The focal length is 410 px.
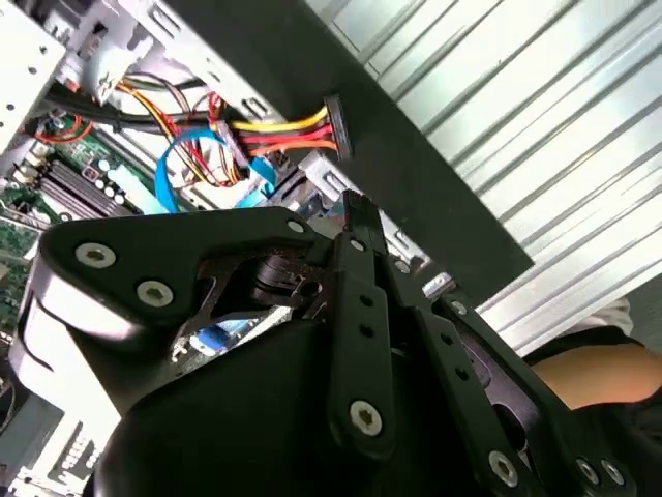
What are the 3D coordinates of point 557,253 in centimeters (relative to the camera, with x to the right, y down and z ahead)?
(22.9, 0.7, 41.0)

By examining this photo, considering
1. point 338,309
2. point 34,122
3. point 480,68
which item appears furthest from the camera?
point 480,68

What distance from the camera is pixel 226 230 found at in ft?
0.321

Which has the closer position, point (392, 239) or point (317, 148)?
point (317, 148)

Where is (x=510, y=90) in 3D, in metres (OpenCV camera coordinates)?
(0.147, -0.127, 0.331)

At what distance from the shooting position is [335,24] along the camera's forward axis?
0.993 feet

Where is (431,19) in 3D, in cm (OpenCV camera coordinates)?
(7.6, -16.9, 30.2)

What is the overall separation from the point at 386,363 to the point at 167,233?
0.171ft

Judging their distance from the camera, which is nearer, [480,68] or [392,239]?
[392,239]

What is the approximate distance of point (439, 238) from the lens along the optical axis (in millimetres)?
197

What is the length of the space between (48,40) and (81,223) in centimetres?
12.8

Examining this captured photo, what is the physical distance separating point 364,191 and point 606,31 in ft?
0.890

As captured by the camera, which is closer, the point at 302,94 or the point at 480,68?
the point at 302,94

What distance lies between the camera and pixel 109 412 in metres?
0.066

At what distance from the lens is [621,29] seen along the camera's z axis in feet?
1.014

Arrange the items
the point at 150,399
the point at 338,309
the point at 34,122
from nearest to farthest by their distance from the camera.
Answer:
the point at 150,399 → the point at 338,309 → the point at 34,122

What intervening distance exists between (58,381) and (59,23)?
257 mm

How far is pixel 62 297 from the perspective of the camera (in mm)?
66

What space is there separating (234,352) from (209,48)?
0.126m

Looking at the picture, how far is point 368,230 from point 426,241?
6.5 centimetres

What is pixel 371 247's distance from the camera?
131 millimetres

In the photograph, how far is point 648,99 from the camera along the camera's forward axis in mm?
336

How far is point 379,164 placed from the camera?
178 millimetres
